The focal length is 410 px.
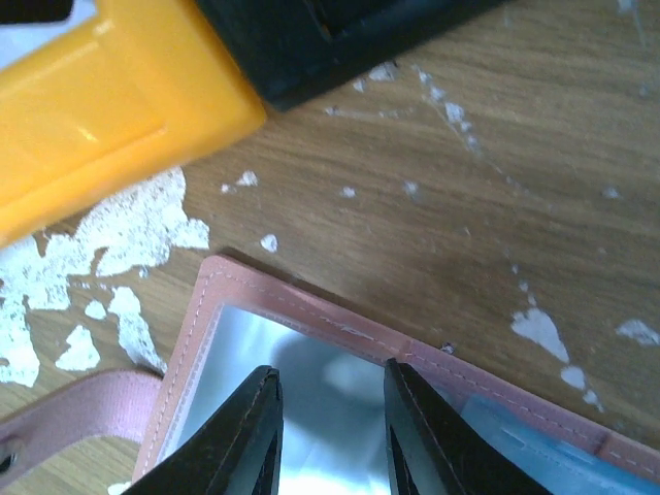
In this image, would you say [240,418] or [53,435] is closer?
[240,418]

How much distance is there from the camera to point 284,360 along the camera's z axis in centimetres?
10.4

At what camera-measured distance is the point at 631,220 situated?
0.272ft

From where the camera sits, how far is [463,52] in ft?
0.298

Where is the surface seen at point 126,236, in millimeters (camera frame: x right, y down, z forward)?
(-61, -4, 120)

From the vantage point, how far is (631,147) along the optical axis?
82 mm

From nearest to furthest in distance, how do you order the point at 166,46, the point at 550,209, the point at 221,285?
the point at 166,46
the point at 550,209
the point at 221,285

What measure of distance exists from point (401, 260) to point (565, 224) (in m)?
0.036

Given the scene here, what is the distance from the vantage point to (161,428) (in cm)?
11.8

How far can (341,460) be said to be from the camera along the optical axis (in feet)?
0.336

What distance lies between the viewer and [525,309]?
3.53 inches

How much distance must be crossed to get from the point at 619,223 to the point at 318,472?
0.092m

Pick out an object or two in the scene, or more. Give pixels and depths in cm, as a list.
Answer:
- card holder (299,304): 10.4 cm

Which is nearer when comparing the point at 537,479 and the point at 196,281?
the point at 537,479

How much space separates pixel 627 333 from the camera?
0.276 feet

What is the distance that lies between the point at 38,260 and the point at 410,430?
12.7 cm

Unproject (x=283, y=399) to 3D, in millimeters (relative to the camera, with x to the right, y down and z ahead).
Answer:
(-13, 39, 104)
